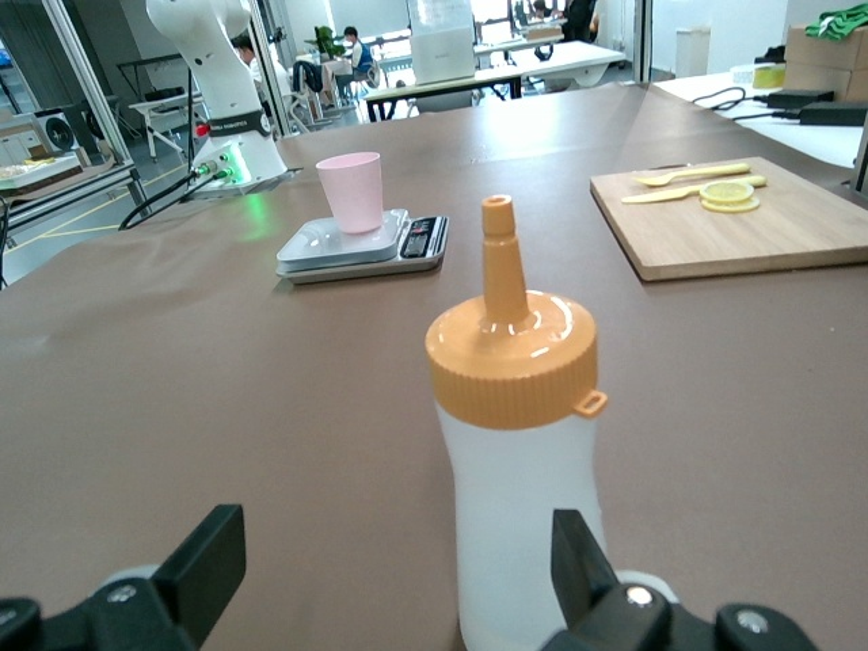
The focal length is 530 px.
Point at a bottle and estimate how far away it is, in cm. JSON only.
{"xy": [510, 351], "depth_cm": 14.9}
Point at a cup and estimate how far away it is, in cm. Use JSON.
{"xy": [350, 176], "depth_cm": 59.7}
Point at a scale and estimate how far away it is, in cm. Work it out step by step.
Location: (404, 244)
Opposite edges: (276, 253), (445, 236)
Size in the image = sqrt((445 - 276)^2 + (253 - 236)^2) = 170 px
Physical size: about 20.4 cm
Depth = focal length * physical size / size in the image = 530 * 20.4 / 170 = 63.6 cm
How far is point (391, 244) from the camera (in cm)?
60.2
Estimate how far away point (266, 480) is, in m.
0.348
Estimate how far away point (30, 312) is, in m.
0.687
